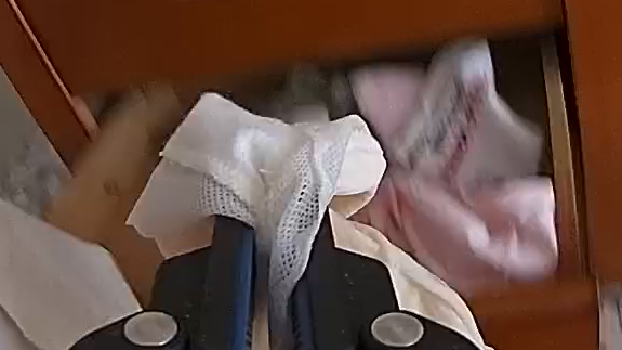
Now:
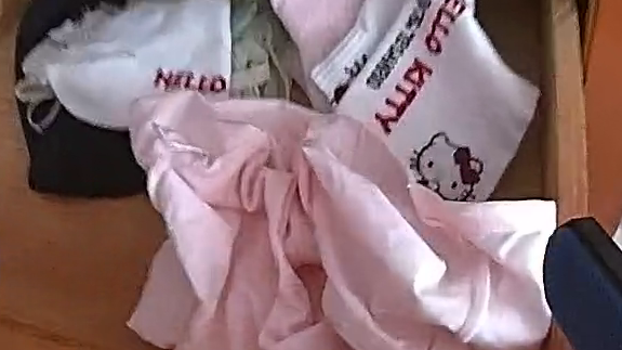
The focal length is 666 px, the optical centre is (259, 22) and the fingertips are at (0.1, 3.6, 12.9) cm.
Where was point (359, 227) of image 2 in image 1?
[432, 218]
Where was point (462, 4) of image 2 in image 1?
[485, 86]
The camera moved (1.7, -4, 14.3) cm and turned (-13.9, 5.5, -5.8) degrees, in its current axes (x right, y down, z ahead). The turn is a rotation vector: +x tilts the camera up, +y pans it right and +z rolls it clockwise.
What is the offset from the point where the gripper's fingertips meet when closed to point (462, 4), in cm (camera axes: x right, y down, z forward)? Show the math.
Match in image 1: (485, 86)
Lens distortion: too large to triangulate
Depth: about 27.4 cm
Right of the camera: about 8.6 cm
Down from the camera: about -0.7 cm
Offset = (right, down, depth) - fingertips = (8.6, -0.7, 27.4) - (0.1, 3.6, 12.9) = (8.5, -4.3, 14.5) cm
Between the fingers? no
